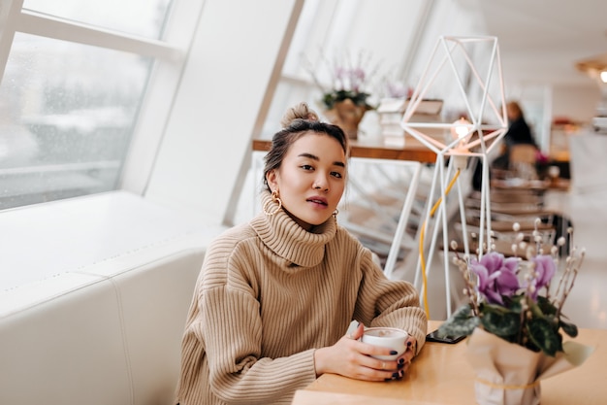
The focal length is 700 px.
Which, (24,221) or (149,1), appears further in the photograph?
(149,1)

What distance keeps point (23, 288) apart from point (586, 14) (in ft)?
26.2

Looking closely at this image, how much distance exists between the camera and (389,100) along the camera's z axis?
128 inches

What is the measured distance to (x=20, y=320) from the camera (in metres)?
1.41

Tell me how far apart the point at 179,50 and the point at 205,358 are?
1661 millimetres

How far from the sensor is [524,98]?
83.8 feet

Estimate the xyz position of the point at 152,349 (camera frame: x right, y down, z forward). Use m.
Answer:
(-0.39, 0.38, 1.79)

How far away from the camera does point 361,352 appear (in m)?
1.31

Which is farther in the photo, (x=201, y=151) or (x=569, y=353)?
(x=201, y=151)

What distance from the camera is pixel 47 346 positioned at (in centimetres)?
145

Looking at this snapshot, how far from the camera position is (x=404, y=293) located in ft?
5.56

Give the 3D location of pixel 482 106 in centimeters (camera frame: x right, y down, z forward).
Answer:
(55, -30, 214)

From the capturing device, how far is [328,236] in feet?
5.19

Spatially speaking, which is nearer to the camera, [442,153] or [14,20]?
[14,20]

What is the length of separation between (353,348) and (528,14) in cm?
791

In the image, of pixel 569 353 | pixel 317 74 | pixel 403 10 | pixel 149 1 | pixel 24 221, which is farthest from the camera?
pixel 403 10

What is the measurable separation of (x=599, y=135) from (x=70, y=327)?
10.5m

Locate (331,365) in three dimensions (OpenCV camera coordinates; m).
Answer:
(0.05, 0.31, 1.35)

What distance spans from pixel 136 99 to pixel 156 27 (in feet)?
1.01

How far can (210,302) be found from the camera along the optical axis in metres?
1.44

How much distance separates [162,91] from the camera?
9.50 ft

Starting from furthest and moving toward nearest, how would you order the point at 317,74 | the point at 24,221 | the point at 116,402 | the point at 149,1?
1. the point at 317,74
2. the point at 149,1
3. the point at 24,221
4. the point at 116,402

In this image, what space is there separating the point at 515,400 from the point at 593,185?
1066 centimetres
